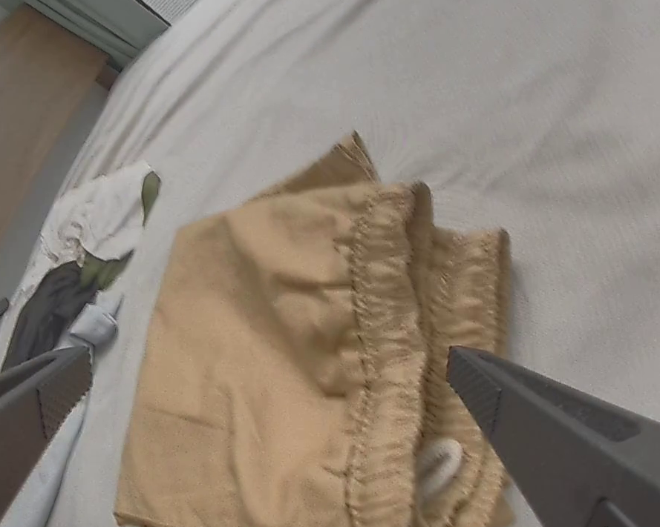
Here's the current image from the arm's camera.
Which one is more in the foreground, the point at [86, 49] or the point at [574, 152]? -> point at [574, 152]
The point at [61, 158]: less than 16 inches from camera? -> No
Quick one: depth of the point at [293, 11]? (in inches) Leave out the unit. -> 17.6
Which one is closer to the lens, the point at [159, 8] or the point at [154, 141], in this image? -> point at [154, 141]
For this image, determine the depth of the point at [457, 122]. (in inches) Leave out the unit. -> 9.0
